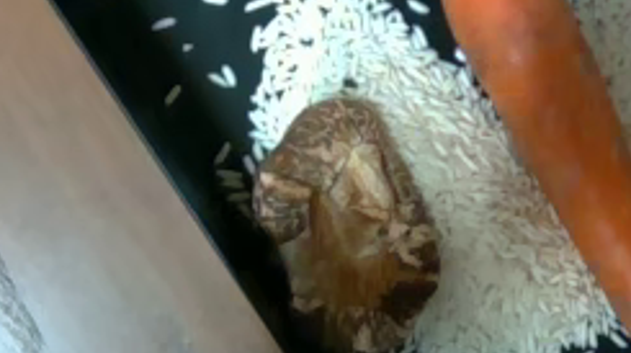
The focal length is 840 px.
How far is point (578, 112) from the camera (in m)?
0.21
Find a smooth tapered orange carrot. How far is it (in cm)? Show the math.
Location: (513, 21)
Edge pixels: (548, 195), (629, 151)
Apparent size = √((629 − 548)² + (195 − 151)²) = 92 px
True size ≈ 2.4 cm
Depth = focal length × true size / apparent size = 840 × 2.4 / 92 = 21.9 cm
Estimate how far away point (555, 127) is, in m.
0.22
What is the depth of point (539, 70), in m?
0.21
